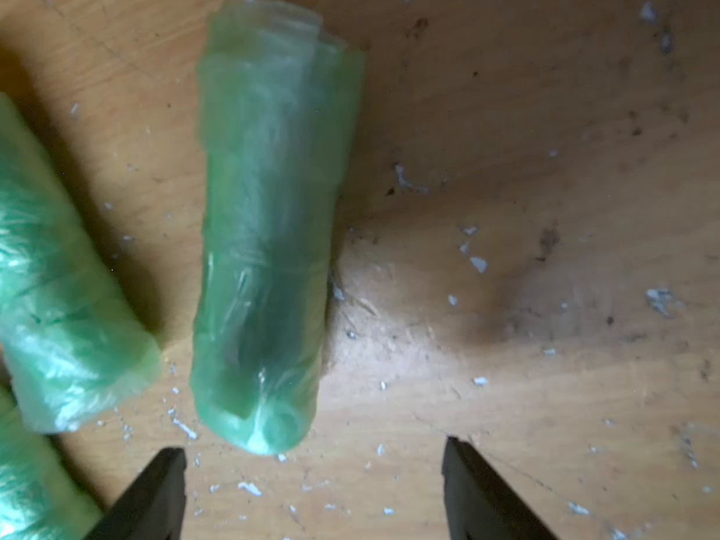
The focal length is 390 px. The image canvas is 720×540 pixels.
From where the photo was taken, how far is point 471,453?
0.312 feet

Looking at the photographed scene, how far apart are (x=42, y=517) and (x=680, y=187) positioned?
0.805 ft

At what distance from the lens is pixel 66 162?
123 mm

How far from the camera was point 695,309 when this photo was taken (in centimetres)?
11.9

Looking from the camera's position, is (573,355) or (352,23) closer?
(352,23)

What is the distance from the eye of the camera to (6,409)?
0.151m

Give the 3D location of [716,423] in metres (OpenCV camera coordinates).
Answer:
(0.098, 0.039, 0.128)

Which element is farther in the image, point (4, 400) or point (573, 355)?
point (4, 400)

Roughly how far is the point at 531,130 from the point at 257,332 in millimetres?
86

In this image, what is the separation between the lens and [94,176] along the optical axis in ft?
0.407

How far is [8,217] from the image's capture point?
0.101m

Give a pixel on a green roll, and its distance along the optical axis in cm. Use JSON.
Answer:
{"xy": [264, 235], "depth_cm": 8.9}

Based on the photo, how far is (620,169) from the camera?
4.29 inches

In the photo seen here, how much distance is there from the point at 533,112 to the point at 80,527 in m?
0.227

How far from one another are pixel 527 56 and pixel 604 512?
133mm

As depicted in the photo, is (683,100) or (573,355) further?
(573,355)

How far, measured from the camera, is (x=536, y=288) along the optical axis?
121 millimetres

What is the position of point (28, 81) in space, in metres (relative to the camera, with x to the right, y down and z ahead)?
(-0.114, -0.060, 0.116)
